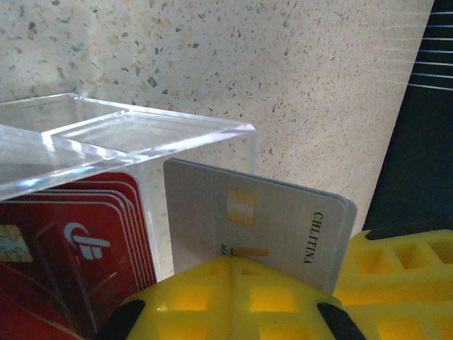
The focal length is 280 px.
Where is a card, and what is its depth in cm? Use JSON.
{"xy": [288, 227], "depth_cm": 7.6}
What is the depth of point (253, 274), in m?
0.076
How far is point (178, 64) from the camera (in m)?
0.124
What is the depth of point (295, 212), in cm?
7.3
